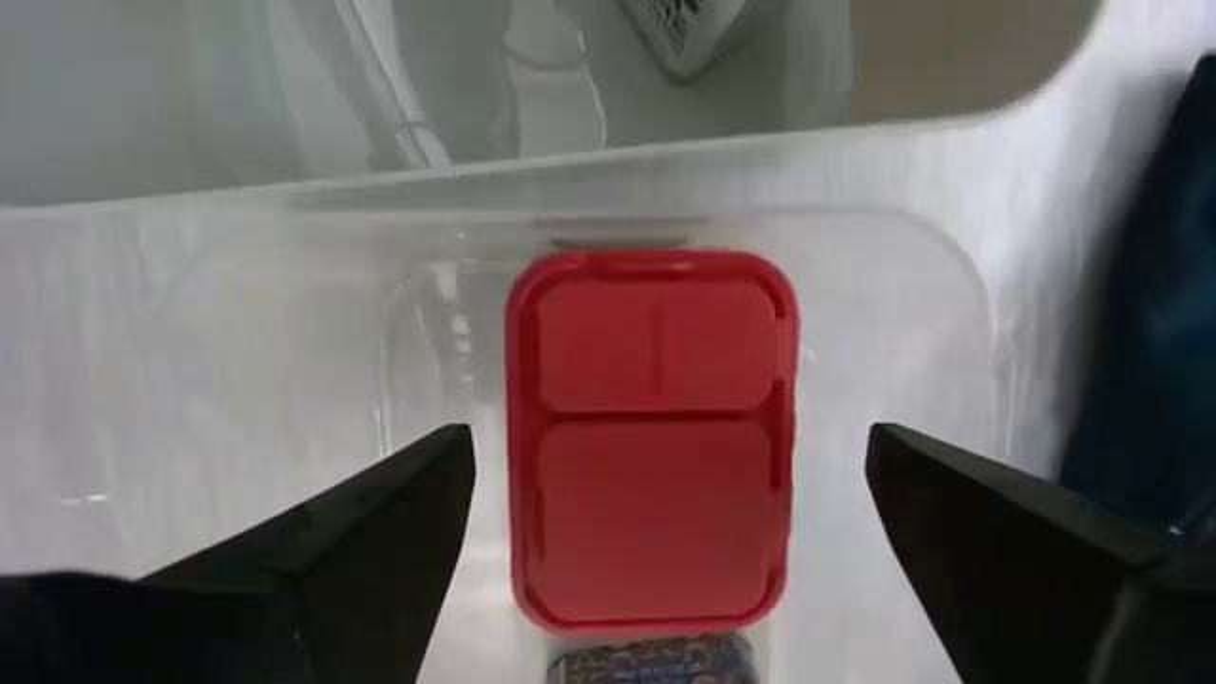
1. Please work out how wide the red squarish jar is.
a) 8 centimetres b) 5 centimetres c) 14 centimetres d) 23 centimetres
b
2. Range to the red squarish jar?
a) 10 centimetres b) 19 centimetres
a
